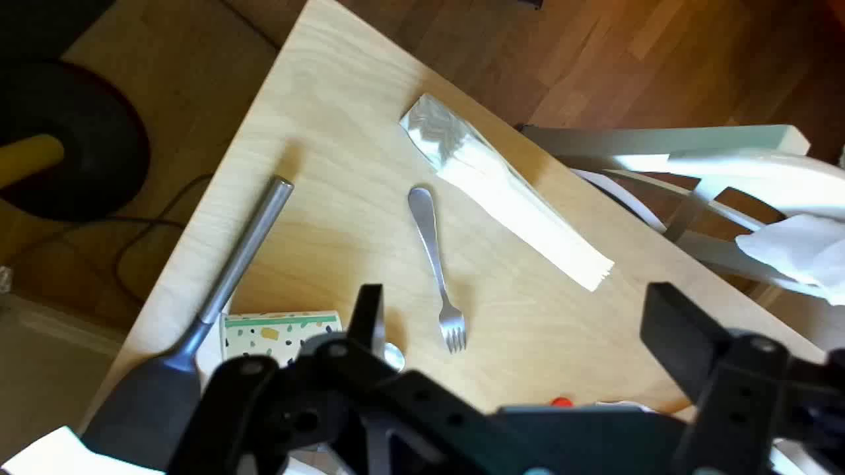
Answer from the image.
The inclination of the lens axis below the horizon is 65°.
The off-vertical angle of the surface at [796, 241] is 20°.
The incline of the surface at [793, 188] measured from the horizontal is 62°.
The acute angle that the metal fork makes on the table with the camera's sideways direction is 77°.
